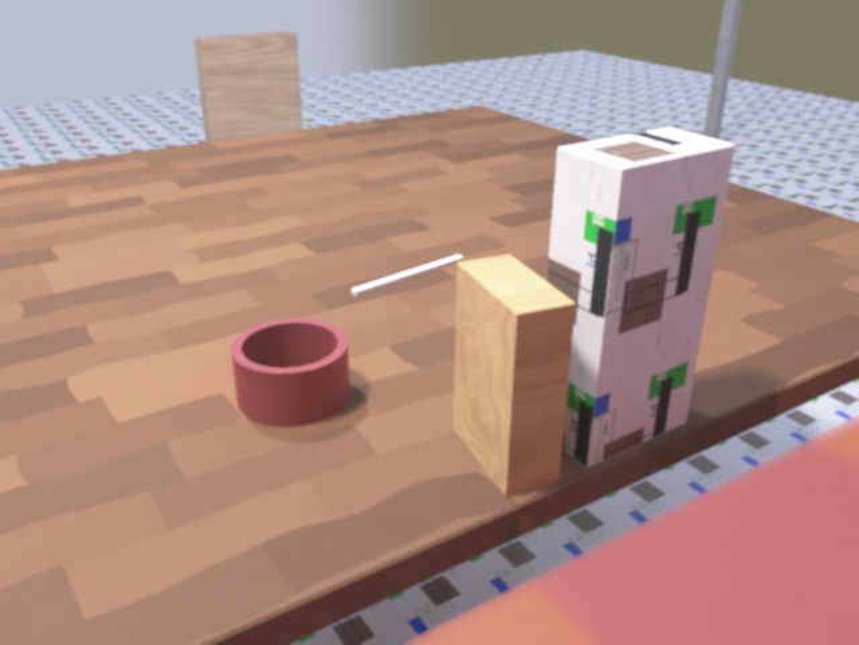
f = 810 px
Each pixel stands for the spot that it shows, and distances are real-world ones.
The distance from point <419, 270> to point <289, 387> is 12.3 in.
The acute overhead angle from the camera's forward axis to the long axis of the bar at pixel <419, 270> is 49°.
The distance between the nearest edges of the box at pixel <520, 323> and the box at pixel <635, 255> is 0.7 in.
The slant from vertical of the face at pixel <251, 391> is 0°.
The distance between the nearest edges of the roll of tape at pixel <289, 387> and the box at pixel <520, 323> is 3.6 in.
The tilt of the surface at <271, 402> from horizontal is 90°.
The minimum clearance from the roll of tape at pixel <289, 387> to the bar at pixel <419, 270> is 6.0 in.
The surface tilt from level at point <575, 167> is 90°.
